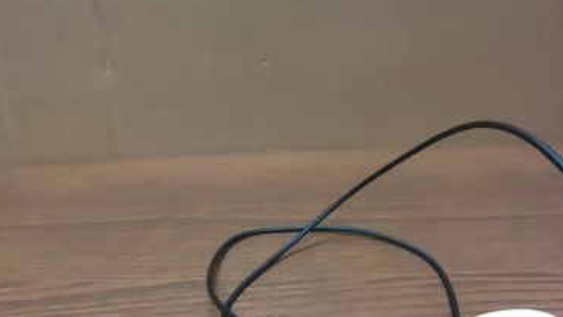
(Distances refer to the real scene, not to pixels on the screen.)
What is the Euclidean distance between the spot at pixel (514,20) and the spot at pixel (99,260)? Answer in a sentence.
The straight-line distance between the spot at pixel (514,20) and the spot at pixel (99,260) is 20.2 in.
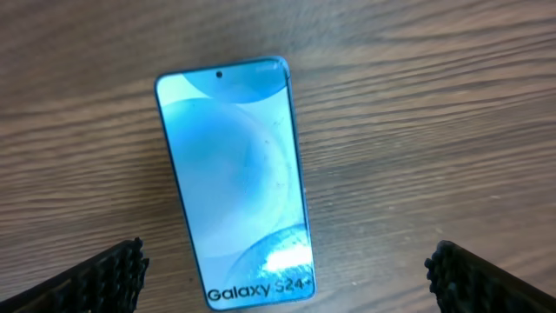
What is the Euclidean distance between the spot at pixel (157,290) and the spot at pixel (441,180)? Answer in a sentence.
The straight-line distance between the spot at pixel (157,290) and the spot at pixel (441,180) is 8.1 in.
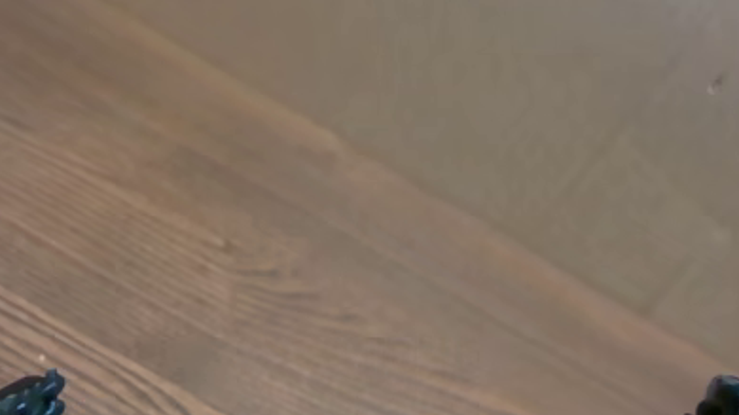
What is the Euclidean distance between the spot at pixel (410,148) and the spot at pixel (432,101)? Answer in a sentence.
The straight-line distance between the spot at pixel (410,148) and the spot at pixel (432,101) is 2.1 in.
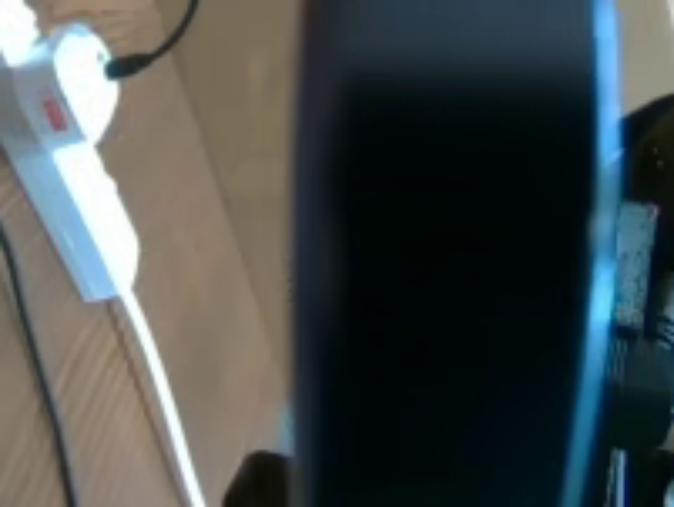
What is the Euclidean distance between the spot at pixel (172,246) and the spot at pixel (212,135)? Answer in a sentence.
The straight-line distance between the spot at pixel (172,246) and the spot at pixel (212,135) is 8.0 in.
